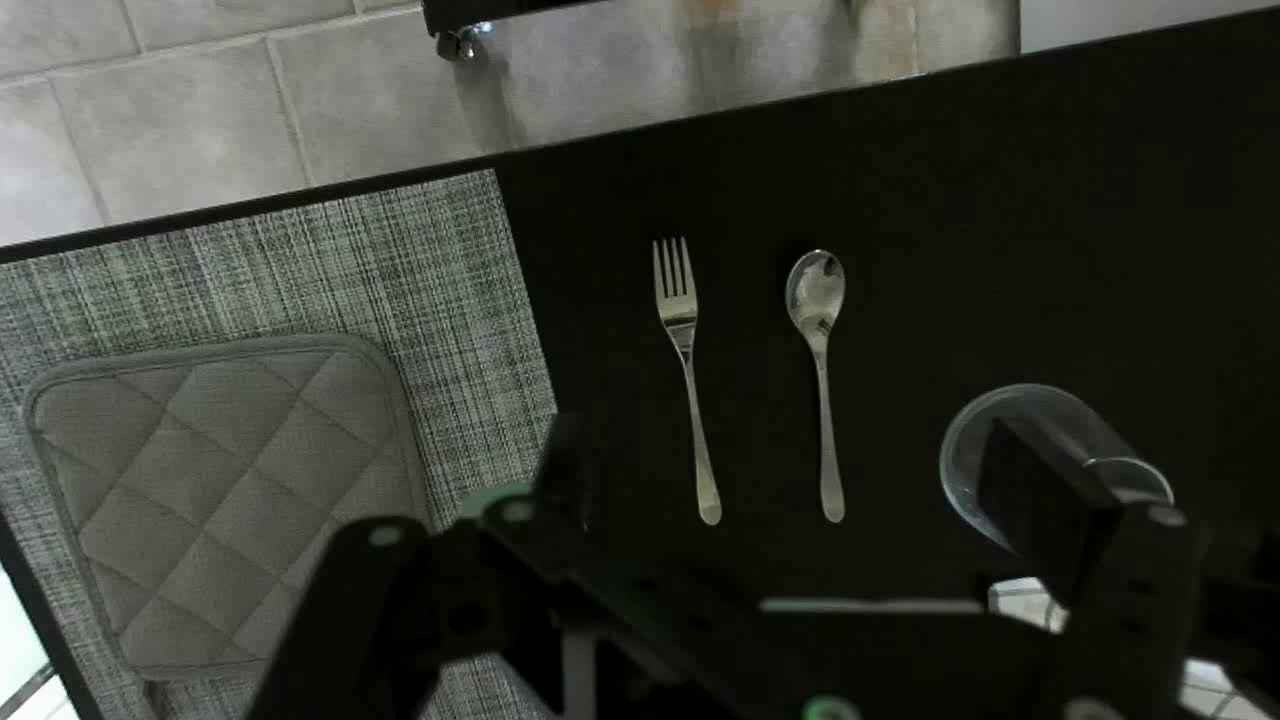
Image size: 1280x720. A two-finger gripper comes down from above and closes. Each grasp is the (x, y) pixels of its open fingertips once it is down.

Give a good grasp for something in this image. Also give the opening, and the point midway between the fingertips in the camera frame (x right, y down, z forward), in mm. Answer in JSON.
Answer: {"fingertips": [[771, 291], [856, 285]], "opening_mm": 48, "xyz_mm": [94, -42, 411]}

